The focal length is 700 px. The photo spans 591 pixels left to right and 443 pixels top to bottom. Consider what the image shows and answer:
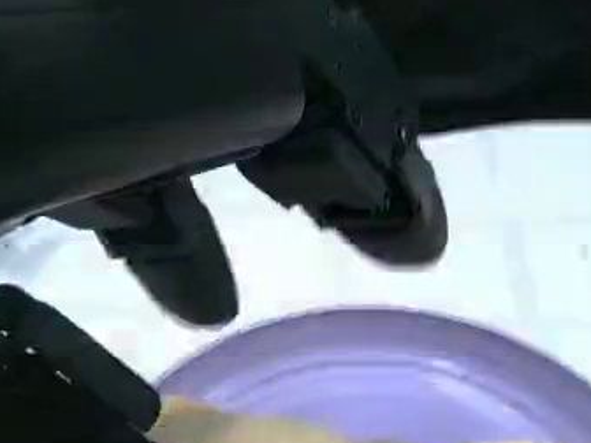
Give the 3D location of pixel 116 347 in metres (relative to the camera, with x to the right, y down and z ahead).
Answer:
(-0.084, 0.059, 0.323)

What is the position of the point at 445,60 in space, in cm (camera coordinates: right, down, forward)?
(16.6, -17.6, 78.3)

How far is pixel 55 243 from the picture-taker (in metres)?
0.401

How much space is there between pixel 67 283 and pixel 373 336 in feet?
0.565

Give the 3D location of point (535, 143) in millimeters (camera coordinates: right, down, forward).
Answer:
(160, -52, 465)

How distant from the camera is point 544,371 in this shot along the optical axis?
260 mm

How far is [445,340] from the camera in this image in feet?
0.926

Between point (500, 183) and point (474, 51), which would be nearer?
point (500, 183)

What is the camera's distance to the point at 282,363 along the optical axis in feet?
0.924

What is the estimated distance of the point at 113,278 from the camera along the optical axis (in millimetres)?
370

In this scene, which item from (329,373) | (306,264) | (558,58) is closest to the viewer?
(329,373)

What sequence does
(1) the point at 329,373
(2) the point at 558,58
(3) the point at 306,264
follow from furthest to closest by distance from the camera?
1. (2) the point at 558,58
2. (3) the point at 306,264
3. (1) the point at 329,373

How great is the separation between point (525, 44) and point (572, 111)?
9.3 centimetres

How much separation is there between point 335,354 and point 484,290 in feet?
0.313

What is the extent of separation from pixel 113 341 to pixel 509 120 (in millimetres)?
594

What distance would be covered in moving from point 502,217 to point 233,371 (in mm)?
195

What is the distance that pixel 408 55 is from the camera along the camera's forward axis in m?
0.789

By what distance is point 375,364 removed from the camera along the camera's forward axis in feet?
0.938

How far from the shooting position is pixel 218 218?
16.18 inches

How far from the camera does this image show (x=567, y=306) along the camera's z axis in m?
0.325

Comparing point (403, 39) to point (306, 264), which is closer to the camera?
point (306, 264)

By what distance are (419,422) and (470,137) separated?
0.261 metres
